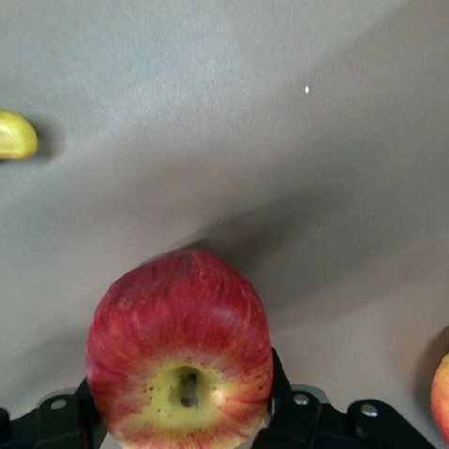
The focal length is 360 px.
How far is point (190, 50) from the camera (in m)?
0.146
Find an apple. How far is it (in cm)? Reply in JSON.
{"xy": [180, 355], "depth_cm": 11.2}
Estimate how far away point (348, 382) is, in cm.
19.4
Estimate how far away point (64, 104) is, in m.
0.147
